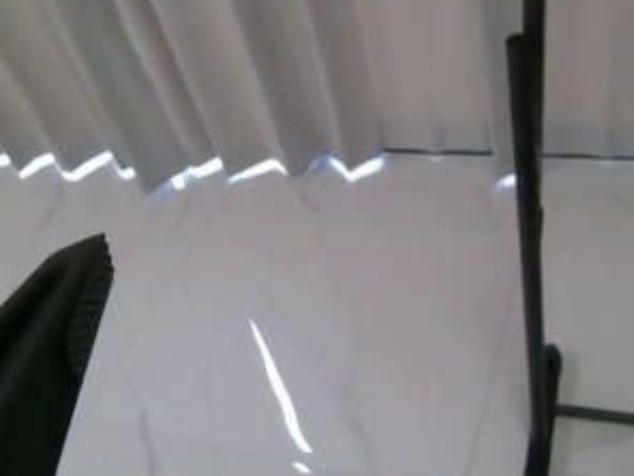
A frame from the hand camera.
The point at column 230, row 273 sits 1.6 meters from the camera.
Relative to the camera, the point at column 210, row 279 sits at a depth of 1.6 meters.
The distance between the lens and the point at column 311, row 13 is 1.6 meters.
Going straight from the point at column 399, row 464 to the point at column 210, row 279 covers 0.7 meters.
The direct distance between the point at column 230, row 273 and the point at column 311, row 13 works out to 0.6 meters.
